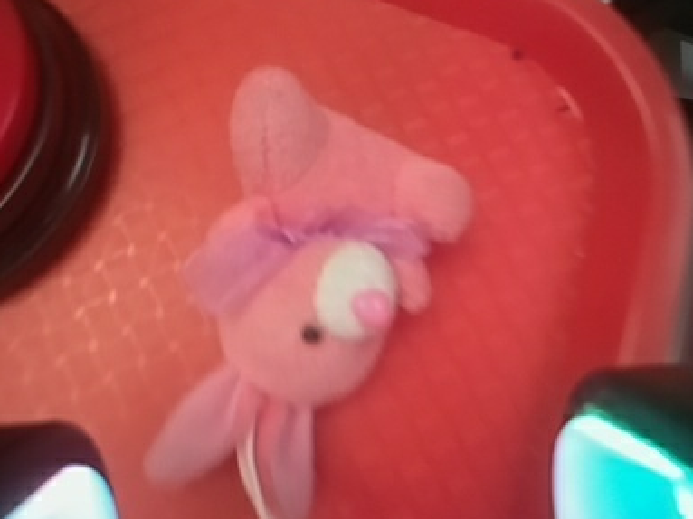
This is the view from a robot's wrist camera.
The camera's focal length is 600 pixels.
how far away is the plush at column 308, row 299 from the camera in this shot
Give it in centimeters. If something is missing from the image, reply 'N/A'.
Approximately 11.4 centimeters.
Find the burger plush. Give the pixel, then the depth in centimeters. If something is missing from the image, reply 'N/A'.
N/A
